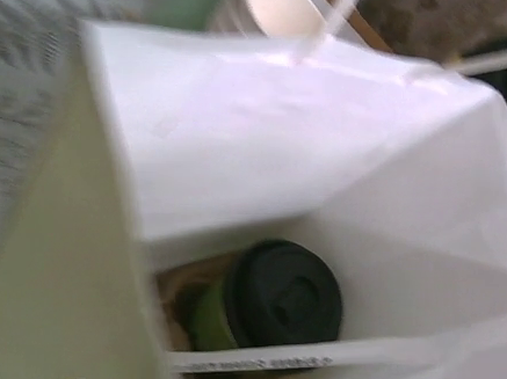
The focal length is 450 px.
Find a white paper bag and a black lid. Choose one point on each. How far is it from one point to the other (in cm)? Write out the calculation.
White paper bag: pixel (400, 187), depth ~ 27.3 cm
Black lid: pixel (282, 293), depth ~ 27.8 cm
Difference in the image plane ~ 9.7 cm
Depth difference = 27.8 - 27.3 = 0.5 cm
Straight-line distance = sqrt(difference in the image plane**2 + depth difference**2) = sqrt(9.7**2 + 0.5**2) = 9.7 cm
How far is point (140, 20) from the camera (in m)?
0.455
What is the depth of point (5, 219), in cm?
30.7
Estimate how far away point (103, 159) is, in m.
0.128
